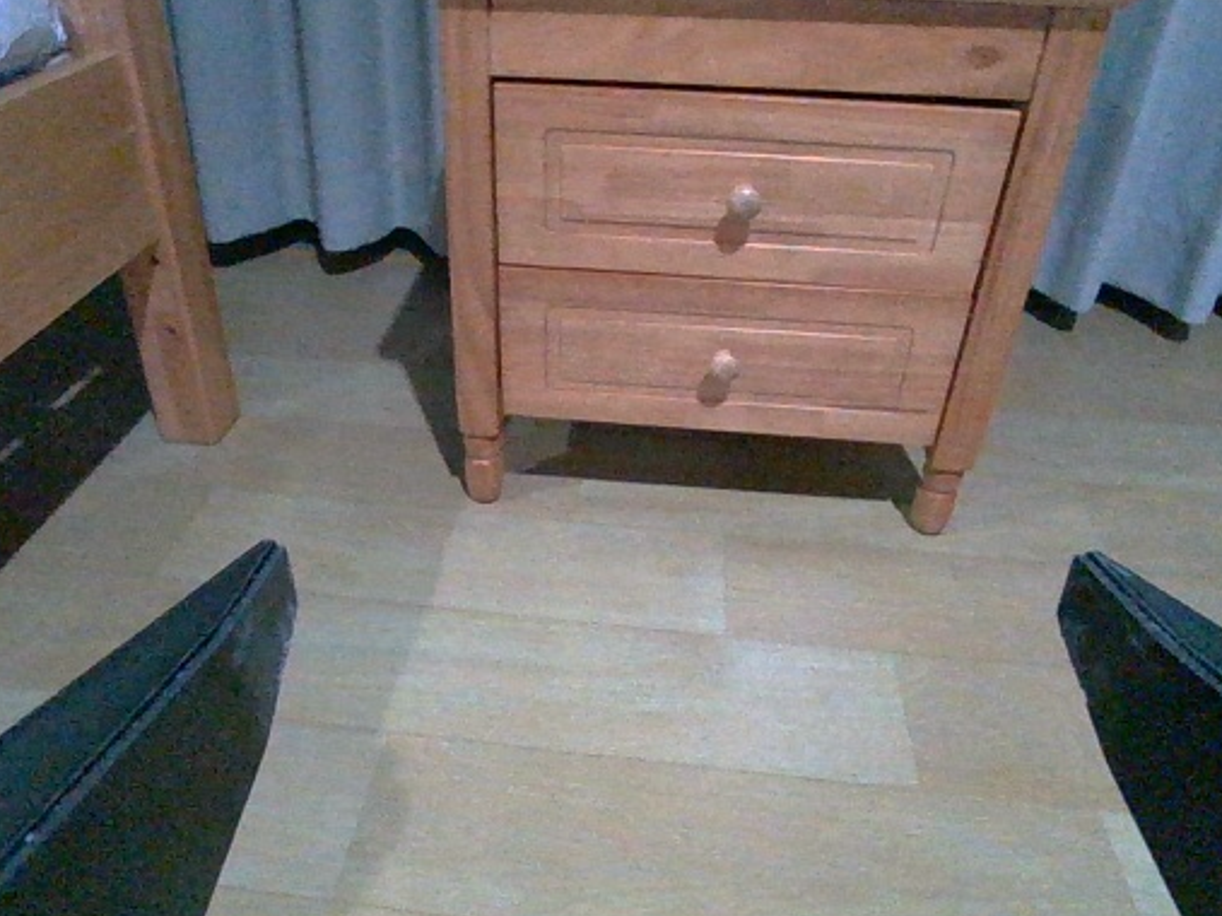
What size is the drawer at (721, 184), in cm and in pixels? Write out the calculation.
True span ~ 36.3 cm
Edge pixels: (497, 170), (997, 203)
Span in the image = sqrt((997 - 497)**2 + (203 - 170)**2) = 501 px
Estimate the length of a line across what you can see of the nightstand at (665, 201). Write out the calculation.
True span ~ 43.3 cm
Edge pixels: (448, 190), (1047, 223)
Span in the image = sqrt((1047 - 448)**2 + (223 - 190)**2) = 600 px
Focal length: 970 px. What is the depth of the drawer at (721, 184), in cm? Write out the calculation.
Distance = focal length * true span / span in the image = 970 * 36.3 / 501 = 70.3 cm
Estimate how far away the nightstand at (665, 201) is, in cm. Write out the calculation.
Distance = focal length * true span / span in the image = 970 * 43.3 / 600 = 70.0 cm
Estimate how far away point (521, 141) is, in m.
0.70
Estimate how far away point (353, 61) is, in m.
1.05
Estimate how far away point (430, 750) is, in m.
0.66
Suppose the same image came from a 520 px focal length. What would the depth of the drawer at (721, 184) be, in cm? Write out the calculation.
Distance = focal length * true span / span in the image = 520 * 36.3 / 501 = 37.7 cm
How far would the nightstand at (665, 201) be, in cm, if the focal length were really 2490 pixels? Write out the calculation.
Distance = focal length * true span / span in the image = 2490 * 43.3 / 600 = 179.7 cm
